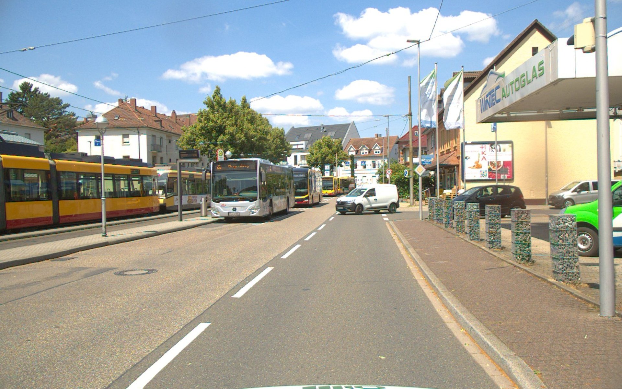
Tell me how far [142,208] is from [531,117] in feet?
74.6

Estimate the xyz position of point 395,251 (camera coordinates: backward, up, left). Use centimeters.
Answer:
(-1334, -146, -203)

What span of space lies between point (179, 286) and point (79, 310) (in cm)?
191

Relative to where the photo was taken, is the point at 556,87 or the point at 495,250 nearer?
the point at 495,250

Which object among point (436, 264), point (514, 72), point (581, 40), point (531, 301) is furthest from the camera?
point (514, 72)

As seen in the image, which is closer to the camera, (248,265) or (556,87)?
(248,265)

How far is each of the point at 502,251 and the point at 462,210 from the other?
538 centimetres

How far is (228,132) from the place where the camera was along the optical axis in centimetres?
6670

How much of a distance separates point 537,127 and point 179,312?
37.9 m

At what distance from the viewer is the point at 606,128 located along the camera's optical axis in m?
5.90

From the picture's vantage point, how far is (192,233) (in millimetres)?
19126

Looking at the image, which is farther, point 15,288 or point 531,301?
point 15,288

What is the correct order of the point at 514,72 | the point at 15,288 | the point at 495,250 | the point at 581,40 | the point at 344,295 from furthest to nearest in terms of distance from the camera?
the point at 514,72, the point at 495,250, the point at 15,288, the point at 344,295, the point at 581,40

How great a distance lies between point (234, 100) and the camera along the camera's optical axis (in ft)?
234

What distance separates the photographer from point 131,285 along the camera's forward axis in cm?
847

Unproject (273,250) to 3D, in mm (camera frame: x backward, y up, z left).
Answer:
(-13056, -1415, 1060)

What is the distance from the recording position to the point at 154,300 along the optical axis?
7.19m

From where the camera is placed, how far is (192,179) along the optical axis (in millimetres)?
41753

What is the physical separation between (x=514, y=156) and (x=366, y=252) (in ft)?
98.5

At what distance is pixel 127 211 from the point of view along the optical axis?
2972cm

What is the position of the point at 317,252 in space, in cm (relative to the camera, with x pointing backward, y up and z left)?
(-1322, -146, -3)

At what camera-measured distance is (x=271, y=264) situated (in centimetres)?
1080

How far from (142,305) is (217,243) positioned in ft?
26.9
